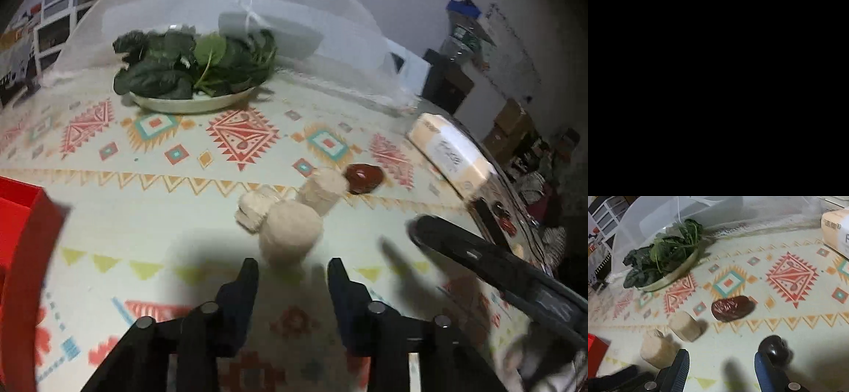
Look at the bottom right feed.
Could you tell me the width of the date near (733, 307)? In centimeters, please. 2.6 cm.
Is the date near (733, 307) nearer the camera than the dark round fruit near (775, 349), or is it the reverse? The dark round fruit.
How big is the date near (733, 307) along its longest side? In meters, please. 0.053 m.
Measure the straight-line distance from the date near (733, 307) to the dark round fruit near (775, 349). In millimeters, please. 70 mm.
